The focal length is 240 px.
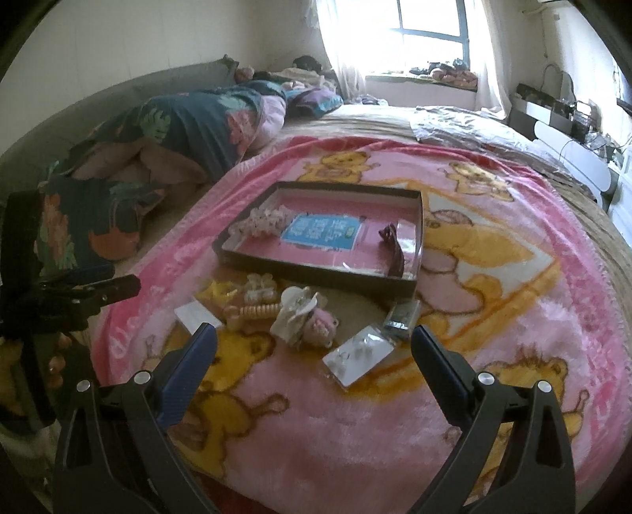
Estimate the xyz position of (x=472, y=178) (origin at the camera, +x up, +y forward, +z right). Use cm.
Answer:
(21.1, 50.1, 41.0)

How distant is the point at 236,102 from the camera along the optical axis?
59.4cm

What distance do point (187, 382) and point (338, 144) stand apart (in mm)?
764

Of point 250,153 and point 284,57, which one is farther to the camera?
point 284,57

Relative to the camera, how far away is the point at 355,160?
2.052 feet

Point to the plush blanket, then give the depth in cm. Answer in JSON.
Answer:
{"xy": [355, 435], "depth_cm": 17.1}

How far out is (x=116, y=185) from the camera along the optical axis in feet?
1.57

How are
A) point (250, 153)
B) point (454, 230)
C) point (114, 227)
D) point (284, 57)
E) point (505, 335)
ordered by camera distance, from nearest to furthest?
point (505, 335) < point (454, 230) < point (114, 227) < point (250, 153) < point (284, 57)

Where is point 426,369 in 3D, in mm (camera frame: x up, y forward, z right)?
(-48, 91, 49)

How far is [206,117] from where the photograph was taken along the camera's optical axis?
0.51 m

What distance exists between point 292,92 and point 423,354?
62.21 inches

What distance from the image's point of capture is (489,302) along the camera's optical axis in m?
0.25

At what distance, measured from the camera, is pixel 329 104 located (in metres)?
1.28

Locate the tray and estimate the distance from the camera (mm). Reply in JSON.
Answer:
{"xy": [316, 272], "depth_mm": 296}

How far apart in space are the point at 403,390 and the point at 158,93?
1789mm

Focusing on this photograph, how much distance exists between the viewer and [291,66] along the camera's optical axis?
2.14m

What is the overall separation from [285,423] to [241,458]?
6.1 cm

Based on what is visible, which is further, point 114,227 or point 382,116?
point 382,116

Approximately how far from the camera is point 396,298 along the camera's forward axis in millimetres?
262
